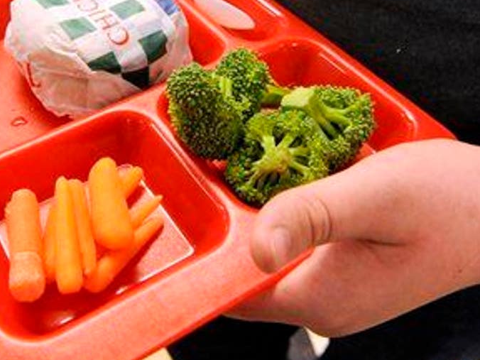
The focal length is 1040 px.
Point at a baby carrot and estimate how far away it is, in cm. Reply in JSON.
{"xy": [66, 241], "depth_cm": 51.7}
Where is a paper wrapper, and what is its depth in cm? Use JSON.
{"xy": [94, 37], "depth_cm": 56.5}
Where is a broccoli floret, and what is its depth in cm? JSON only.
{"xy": [277, 155], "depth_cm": 51.9}
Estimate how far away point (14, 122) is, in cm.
59.4
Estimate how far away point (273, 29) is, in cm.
60.6
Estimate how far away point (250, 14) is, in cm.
62.0
